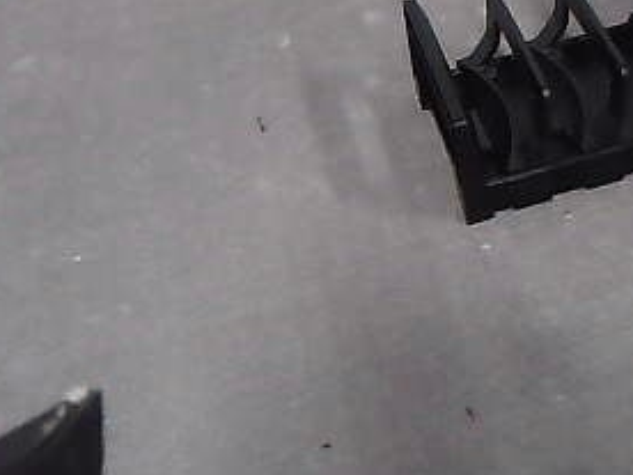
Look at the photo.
Q1. I'd like to know the distance between the spot at pixel [280, 301] and the spot at pixel [517, 209].
A. 256 mm
B. 145 mm
A1. B. 145 mm

Q2. Which sits further from the lens, the spot at pixel [418, 416] or the spot at pixel [69, 437]?
A. the spot at pixel [418, 416]
B. the spot at pixel [69, 437]
A2. A. the spot at pixel [418, 416]

Q3. Where along the depth axis is the spot at pixel [152, 141], counting from the camera?
A. 695 mm
B. 1142 mm
A3. A. 695 mm

Q4. How far away does the spot at pixel [528, 400] sit from the point where this was shot?
A. 513 mm
B. 291 mm
A4. A. 513 mm

